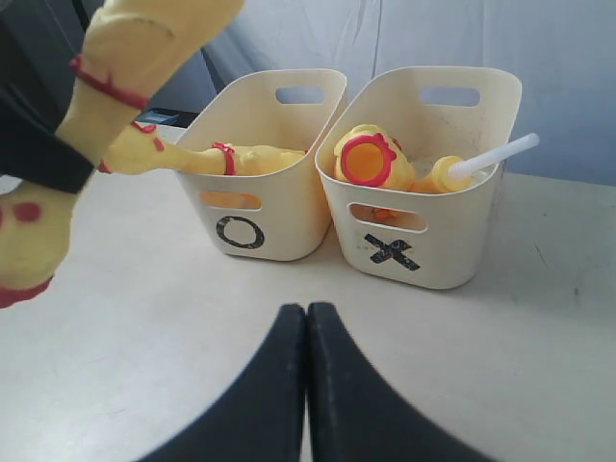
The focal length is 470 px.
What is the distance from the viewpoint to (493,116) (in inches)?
22.93

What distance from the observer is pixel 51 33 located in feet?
5.113

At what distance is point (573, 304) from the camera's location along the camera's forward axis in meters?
0.470

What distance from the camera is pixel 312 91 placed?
27.92 inches

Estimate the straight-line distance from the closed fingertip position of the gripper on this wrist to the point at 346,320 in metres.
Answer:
0.398

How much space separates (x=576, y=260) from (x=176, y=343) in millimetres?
441

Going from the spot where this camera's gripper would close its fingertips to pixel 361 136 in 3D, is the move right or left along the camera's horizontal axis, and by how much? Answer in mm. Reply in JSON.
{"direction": "right", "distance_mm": 53}

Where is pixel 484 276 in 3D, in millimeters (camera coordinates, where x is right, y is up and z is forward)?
(194, -72, 516)

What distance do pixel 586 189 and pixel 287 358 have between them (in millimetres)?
614

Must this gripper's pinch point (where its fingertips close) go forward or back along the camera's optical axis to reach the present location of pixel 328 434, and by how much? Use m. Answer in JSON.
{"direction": "back", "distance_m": 0.053}

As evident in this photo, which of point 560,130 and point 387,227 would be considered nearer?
point 387,227

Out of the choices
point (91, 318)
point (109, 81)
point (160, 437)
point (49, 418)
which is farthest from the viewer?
point (91, 318)

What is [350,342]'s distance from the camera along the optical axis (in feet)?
0.312

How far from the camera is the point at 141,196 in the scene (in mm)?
764

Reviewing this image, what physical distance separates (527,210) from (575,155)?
0.643ft

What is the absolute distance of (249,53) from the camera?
96.6 centimetres

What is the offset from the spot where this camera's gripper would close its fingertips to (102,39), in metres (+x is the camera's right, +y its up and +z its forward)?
(-0.130, 0.141, 0.186)

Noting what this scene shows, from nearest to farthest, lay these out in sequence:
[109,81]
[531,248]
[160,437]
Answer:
[109,81] → [160,437] → [531,248]

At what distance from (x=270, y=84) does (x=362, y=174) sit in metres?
0.306

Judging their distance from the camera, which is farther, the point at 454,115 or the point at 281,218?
the point at 454,115

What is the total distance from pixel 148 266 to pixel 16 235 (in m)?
0.320

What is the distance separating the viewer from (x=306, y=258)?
58.8cm

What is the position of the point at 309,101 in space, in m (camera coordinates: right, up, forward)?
(0.006, 0.167, 0.724)

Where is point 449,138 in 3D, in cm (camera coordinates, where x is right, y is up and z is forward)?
(19.5, 9.8, 64.1)

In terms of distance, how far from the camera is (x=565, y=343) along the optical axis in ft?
1.448

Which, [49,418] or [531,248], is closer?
[49,418]

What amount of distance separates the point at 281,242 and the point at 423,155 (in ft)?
0.844
